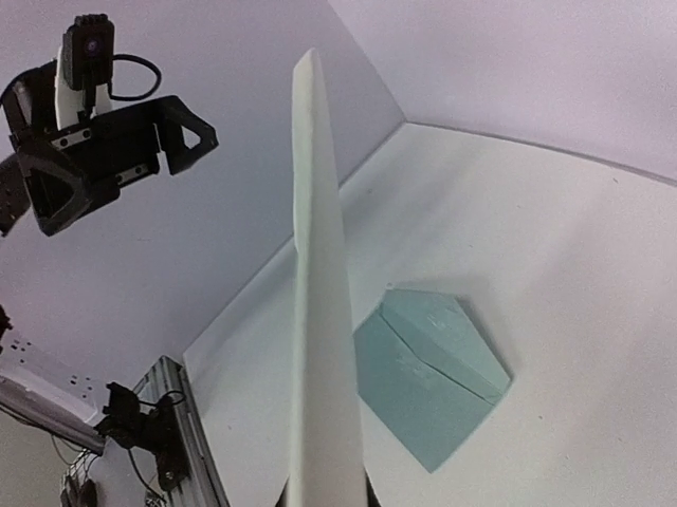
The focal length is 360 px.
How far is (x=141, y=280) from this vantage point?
628 mm

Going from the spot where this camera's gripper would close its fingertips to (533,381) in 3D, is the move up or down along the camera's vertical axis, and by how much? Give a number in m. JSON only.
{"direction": "down", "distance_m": 0.076}

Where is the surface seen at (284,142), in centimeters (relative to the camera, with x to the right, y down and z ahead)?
(-8.9, -21.3, 66.5)

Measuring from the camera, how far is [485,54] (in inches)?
17.71

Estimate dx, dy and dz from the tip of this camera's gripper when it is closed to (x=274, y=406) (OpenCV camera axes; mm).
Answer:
(-81, 167, 397)

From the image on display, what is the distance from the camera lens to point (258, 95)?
60.8cm

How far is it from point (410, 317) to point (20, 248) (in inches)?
26.27

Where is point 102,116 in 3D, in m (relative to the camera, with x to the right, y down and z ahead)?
(-0.172, -0.104, 0.224)

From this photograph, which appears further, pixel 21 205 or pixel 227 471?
pixel 227 471

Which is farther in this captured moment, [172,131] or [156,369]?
[156,369]

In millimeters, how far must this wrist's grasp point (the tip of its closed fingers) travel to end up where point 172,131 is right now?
261

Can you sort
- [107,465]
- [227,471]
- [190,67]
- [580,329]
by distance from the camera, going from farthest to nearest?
[107,465]
[190,67]
[227,471]
[580,329]

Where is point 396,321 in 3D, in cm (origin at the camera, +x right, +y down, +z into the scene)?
(8.5, 8.8, 46.4)

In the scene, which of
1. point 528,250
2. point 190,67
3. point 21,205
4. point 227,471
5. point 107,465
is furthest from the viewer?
point 107,465

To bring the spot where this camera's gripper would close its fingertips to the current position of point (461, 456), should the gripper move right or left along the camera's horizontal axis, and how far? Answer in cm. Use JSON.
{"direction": "right", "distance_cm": 13.0}

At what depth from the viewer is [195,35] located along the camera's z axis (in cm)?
51.3

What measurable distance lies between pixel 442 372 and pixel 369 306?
0.156 metres

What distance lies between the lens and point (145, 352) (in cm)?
68.2

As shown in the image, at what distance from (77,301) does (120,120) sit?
0.508 metres

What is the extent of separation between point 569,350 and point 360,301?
298 mm

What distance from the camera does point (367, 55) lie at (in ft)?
2.199

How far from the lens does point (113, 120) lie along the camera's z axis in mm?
231

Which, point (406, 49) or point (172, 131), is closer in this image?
point (172, 131)

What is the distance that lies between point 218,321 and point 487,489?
0.586m

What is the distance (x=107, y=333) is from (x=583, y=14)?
0.918 m

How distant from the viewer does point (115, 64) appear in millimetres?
472

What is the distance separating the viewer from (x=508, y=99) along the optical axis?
488 millimetres
